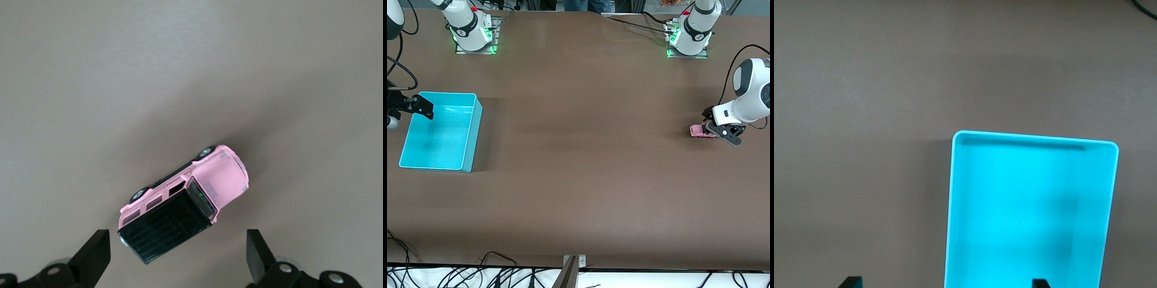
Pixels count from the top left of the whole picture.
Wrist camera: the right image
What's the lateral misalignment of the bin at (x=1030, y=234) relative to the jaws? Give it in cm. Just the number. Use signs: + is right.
+13.0
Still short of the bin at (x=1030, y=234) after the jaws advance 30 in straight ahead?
no
